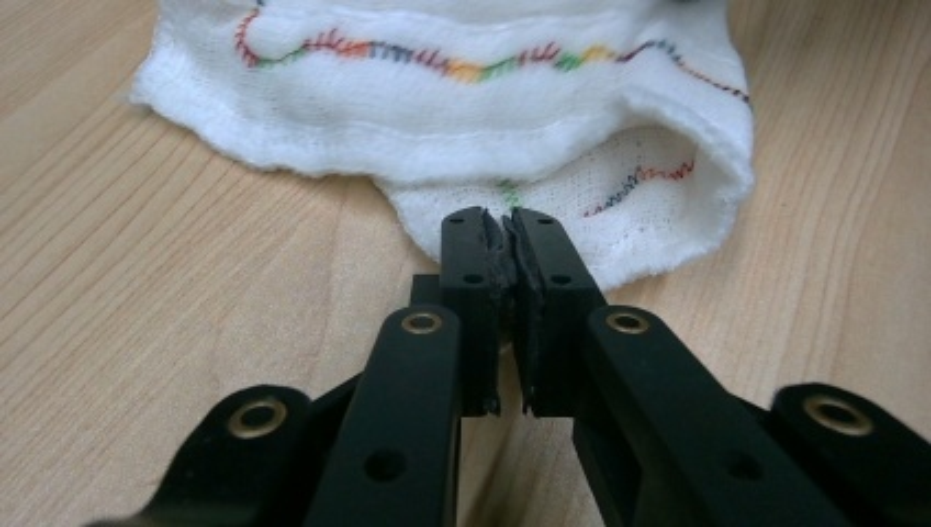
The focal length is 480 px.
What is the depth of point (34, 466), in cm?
9.4
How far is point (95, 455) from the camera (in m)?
0.095
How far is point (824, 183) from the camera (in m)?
0.126
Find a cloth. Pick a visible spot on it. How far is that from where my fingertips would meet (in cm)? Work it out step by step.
Where the fingertips would meet: at (508, 272), depth ≈ 11.2 cm
Cloth: at (556, 106), depth ≈ 10.9 cm
Forward = object depth − fingertip depth = 10.9 − 11.2 = -0.3 cm
Right of the fingertips ≈ 1.1 cm
Down from the fingertips ≈ -3.8 cm
Distance = √(forward² + right² + down²) = √((-0.3)² + 1.1² + (-3.8)²) = 4.0 cm
